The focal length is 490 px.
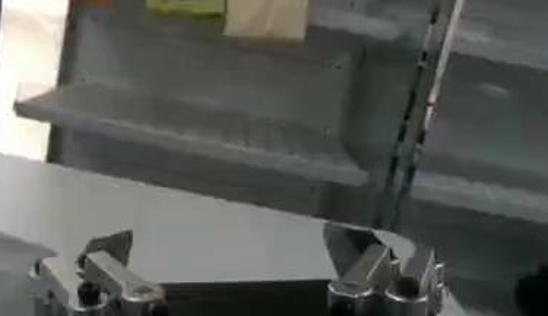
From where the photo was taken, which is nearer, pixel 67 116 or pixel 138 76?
pixel 67 116

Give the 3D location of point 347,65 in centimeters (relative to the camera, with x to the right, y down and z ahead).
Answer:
(22.3, -28.9, 152.6)

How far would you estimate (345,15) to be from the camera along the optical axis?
1146 millimetres

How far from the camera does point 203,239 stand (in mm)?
533

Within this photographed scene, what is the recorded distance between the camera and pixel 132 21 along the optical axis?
1464 mm

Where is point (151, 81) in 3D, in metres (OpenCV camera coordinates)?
(-0.395, -0.246, 1.515)

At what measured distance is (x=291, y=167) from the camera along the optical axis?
121.2cm

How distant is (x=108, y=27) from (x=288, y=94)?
60.7 cm

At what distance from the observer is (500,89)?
1.574 m

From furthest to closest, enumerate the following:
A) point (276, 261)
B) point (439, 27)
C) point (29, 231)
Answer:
point (439, 27), point (276, 261), point (29, 231)

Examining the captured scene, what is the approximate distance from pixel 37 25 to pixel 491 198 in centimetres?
156.9

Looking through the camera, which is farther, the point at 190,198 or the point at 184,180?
the point at 184,180

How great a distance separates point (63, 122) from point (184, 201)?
0.674 metres

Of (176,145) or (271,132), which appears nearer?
(176,145)

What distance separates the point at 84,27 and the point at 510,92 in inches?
53.30

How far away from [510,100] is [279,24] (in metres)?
0.863

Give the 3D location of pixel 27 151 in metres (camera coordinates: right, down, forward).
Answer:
(-0.954, -0.024, 1.777)

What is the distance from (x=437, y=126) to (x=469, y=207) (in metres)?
0.372

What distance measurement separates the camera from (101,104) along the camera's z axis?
1.284 m

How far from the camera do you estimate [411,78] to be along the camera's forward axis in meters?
1.084

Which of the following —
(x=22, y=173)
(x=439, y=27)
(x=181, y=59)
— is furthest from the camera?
(x=181, y=59)

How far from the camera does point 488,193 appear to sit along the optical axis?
1.323 m

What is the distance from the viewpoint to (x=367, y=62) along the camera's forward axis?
1.489 metres
